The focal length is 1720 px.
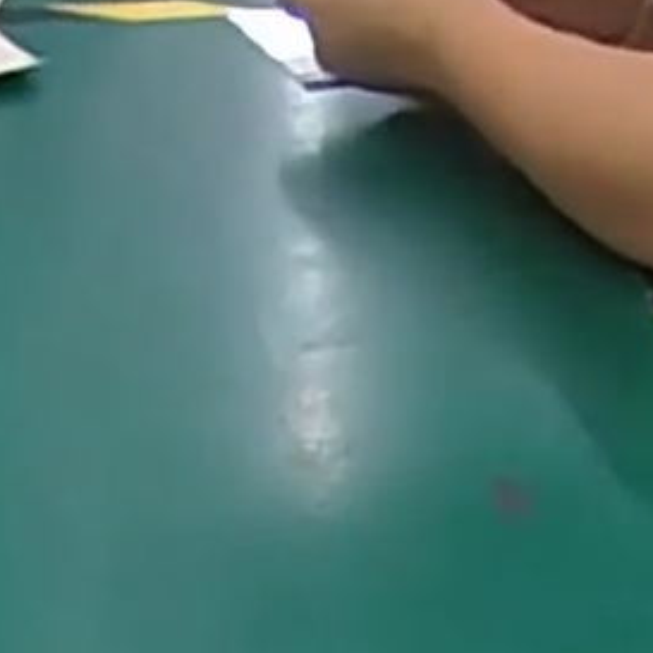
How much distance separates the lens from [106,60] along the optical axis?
866 mm

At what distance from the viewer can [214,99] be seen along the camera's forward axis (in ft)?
2.687

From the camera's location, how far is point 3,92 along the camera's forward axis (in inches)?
31.93

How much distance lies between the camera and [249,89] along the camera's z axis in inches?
32.42

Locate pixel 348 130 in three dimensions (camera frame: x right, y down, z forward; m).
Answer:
(0.010, -0.091, 0.794)

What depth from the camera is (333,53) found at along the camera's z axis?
759mm

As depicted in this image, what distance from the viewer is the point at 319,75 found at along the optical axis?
80.3 centimetres

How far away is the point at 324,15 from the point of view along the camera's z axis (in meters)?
0.745

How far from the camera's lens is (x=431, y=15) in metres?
0.692

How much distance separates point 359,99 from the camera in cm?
78.1
